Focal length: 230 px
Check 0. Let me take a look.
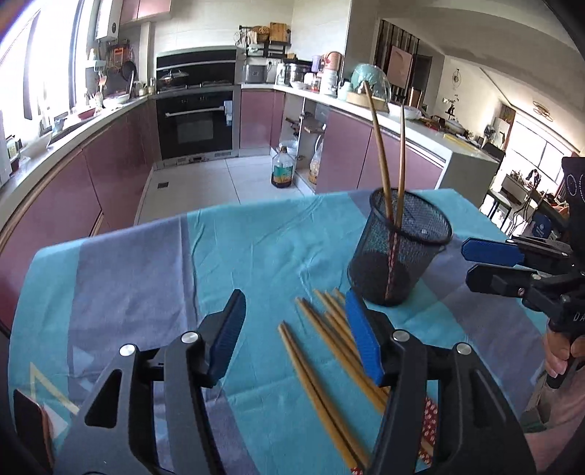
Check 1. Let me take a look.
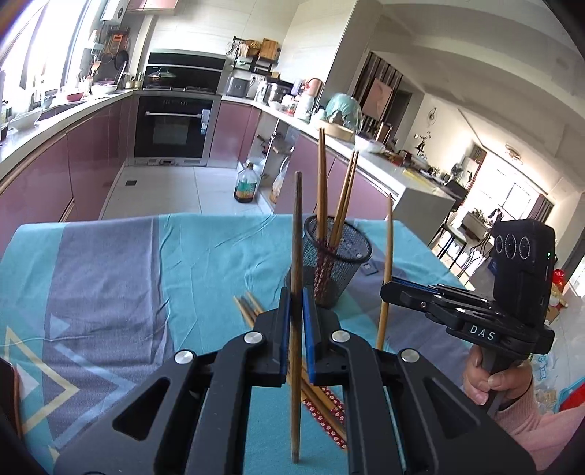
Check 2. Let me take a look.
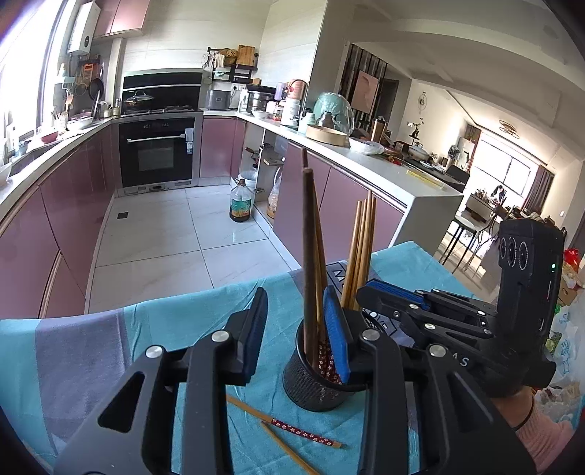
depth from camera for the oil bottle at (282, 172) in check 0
It's 1.77 meters away.
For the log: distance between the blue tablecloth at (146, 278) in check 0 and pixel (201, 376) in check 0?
Looks like 0.20 meters.
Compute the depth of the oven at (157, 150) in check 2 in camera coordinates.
Its depth is about 1.78 meters.
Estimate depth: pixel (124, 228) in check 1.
About 0.27 meters from the camera.
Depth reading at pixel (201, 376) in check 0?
Pixel (201, 376) in check 0 sits about 0.06 meters away.
